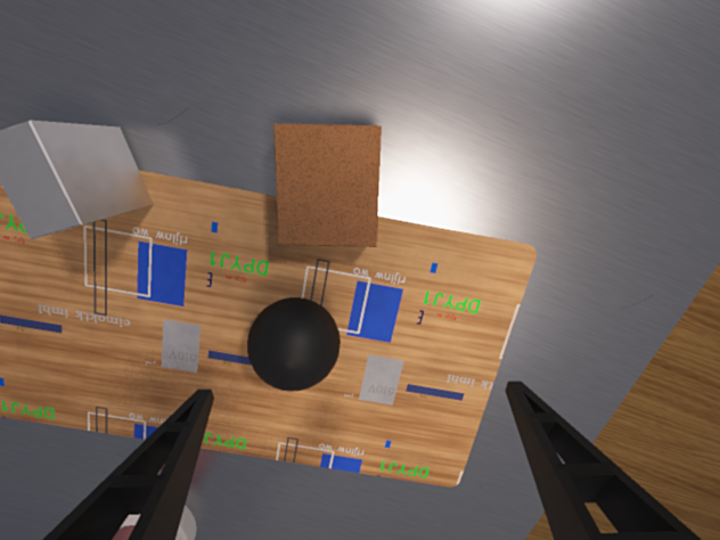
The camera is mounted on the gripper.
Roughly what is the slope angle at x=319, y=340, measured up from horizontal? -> 50°
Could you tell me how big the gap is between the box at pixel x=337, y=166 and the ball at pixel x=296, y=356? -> 4 cm
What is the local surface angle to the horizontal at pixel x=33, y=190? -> 0°
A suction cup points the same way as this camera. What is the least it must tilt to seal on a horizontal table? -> 18°
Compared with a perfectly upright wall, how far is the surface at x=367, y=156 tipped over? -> 90°
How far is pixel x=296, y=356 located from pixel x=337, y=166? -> 12 cm
